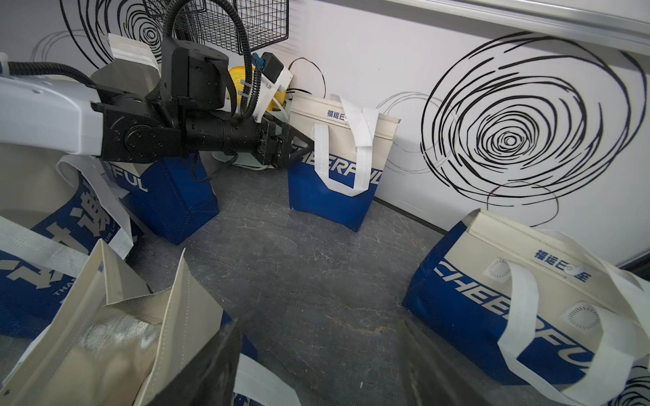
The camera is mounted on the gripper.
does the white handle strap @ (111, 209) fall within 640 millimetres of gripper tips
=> Yes.
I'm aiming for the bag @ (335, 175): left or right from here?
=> My answer: right.
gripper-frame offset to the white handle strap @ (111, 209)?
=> Move the gripper 325 millimetres to the left, 80 millimetres down and 246 millimetres forward.
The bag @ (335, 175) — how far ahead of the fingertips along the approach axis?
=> 355 millimetres in the pointing direction.
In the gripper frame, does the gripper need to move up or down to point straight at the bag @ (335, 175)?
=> To aim directly at the bag @ (335, 175), the end effector must shift, in its own frame, down.
